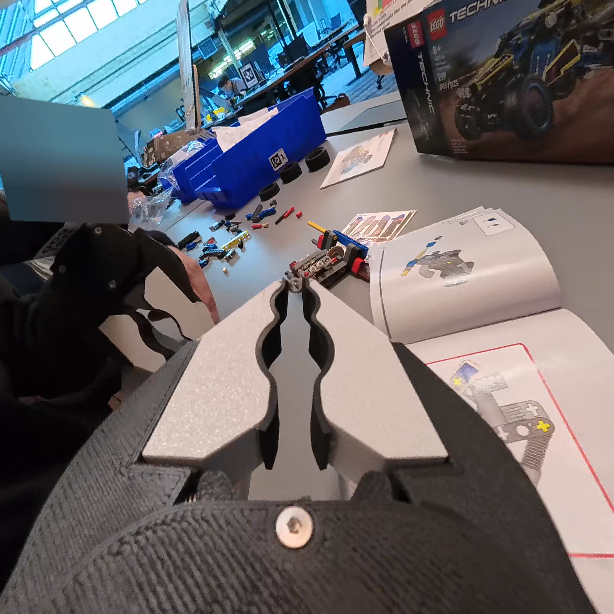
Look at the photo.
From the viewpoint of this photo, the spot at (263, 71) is 484 cm away.
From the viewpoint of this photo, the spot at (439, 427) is 7 cm away.
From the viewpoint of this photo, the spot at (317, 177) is 55 cm away.
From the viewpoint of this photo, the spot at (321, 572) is 4 cm away.
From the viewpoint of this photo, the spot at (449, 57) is 29 cm away.
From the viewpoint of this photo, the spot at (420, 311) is 21 cm away.
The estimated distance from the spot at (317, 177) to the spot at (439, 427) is 55 cm.
